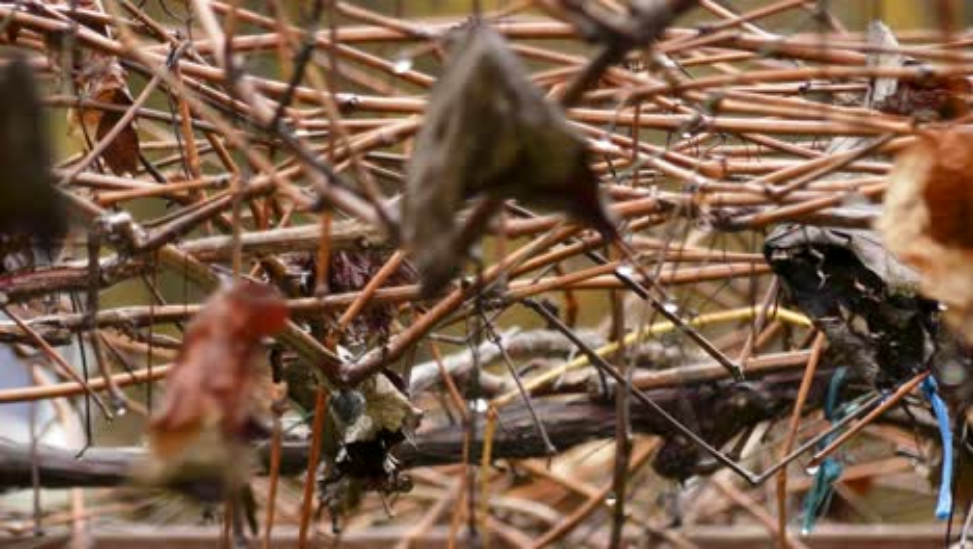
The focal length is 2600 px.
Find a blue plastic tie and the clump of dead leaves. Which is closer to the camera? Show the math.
Blue plastic tie: pixel (944, 448), depth ≈ 102.5 cm
Clump of dead leaves: pixel (489, 157), depth ≈ 60.6 cm
Compare the depths: 60.6 < 102.5
Answer: clump of dead leaves
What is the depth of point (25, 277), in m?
0.957
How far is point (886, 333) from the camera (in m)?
1.003
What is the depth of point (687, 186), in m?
0.834
